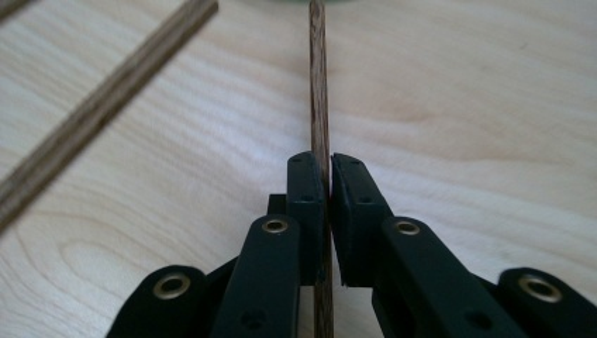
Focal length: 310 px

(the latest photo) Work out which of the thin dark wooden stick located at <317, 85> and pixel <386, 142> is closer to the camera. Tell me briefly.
The thin dark wooden stick located at <317, 85> is closest.
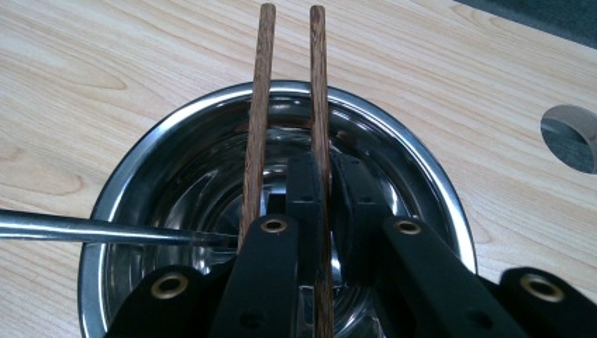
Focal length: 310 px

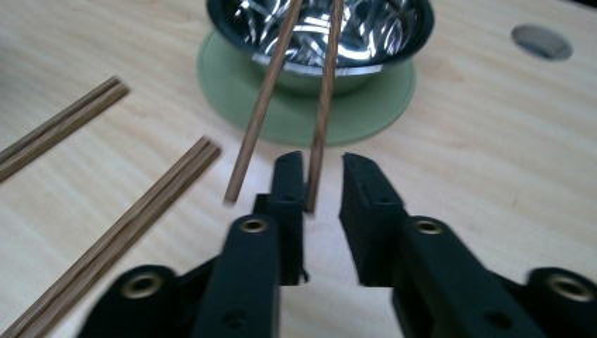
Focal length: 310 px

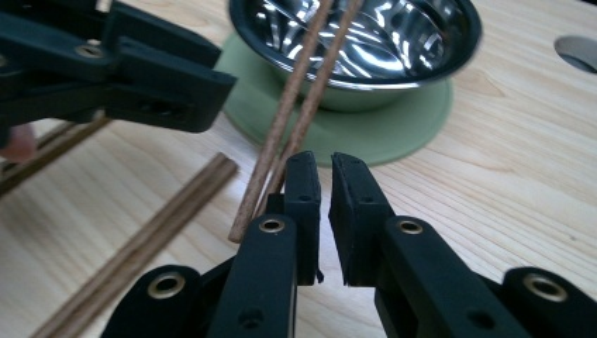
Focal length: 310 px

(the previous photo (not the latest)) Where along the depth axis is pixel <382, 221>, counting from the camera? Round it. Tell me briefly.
Approximately 7 centimeters.
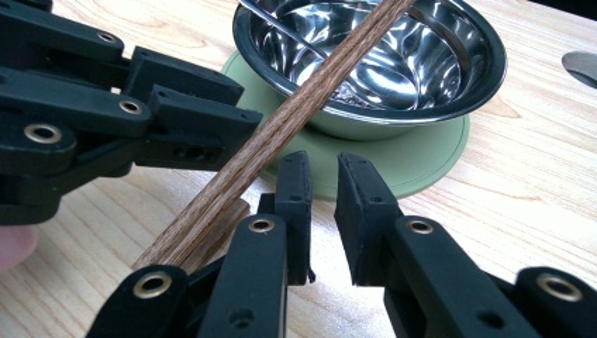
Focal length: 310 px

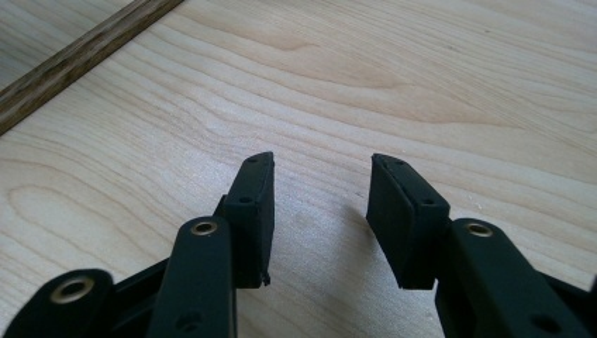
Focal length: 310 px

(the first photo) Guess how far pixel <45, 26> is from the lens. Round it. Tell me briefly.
It's roughly 15 centimeters from the lens.
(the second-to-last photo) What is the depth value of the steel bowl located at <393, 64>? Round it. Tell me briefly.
Looks like 19 centimeters.
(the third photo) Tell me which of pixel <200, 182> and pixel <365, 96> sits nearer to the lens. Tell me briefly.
Pixel <200, 182> is the nearer one.
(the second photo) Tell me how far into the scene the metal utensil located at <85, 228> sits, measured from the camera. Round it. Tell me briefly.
10 centimeters, roughly.
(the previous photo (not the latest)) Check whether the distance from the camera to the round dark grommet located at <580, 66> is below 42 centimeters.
yes
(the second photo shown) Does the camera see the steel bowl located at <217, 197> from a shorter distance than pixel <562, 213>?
yes
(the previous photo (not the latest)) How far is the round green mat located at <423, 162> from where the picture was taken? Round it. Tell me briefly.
17 centimeters from the camera.
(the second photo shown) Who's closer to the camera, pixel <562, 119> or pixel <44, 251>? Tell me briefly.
That would be pixel <44, 251>.
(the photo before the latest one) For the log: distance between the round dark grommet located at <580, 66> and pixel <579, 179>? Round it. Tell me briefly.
~14 centimeters
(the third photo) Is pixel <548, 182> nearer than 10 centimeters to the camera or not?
no
